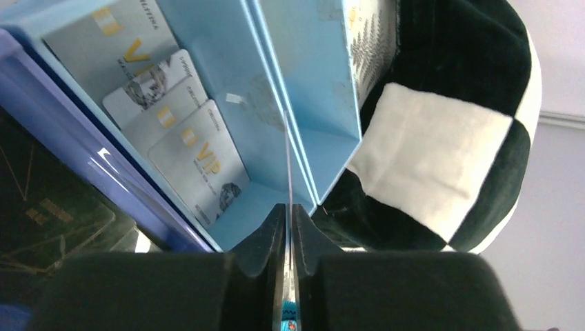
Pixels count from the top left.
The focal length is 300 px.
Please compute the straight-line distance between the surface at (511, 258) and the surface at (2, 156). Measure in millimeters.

1024 mm.

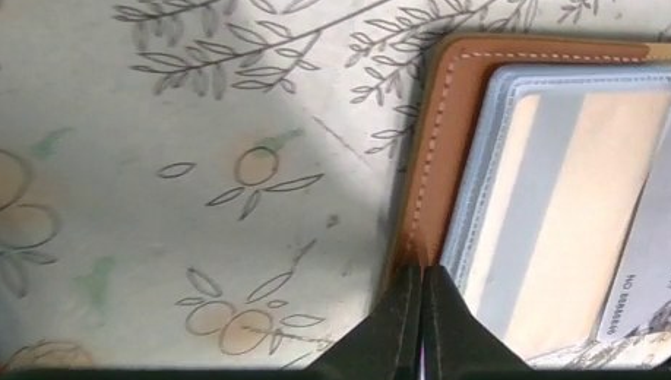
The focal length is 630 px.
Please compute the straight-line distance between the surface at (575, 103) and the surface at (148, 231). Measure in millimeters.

91 mm.

